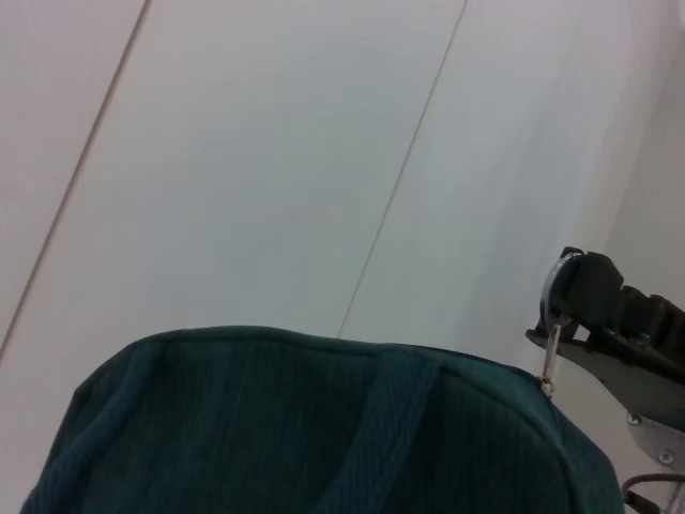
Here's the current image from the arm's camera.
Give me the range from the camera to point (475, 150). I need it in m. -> It's about 0.834 meters away.
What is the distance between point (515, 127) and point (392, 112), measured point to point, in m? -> The distance is about 0.326 meters.
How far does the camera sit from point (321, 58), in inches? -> Close to 21.5 inches.
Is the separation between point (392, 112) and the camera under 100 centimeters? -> Yes.
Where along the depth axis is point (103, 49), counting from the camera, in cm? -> About 39.4 centimeters from the camera.
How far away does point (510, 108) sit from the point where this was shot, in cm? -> It's about 88.2 centimeters away.
